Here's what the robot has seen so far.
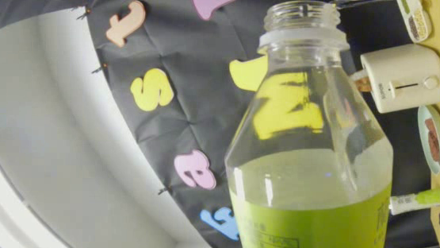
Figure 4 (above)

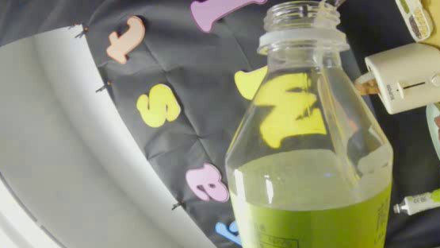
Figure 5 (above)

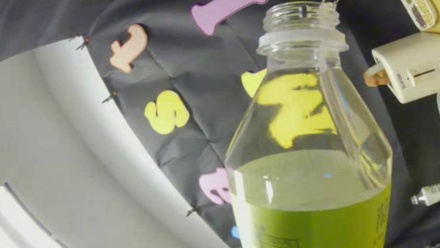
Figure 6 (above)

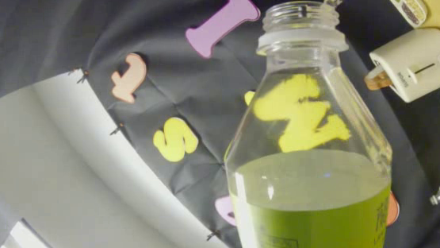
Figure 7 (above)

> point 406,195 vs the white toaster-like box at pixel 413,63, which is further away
point 406,195
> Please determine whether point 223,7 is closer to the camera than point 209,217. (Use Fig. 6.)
Yep.
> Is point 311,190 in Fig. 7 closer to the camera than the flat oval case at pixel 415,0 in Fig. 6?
Yep.
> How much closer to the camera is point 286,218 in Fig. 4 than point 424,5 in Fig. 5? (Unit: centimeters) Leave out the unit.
33.0
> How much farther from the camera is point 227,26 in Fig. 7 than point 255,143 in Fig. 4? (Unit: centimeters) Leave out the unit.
77.6
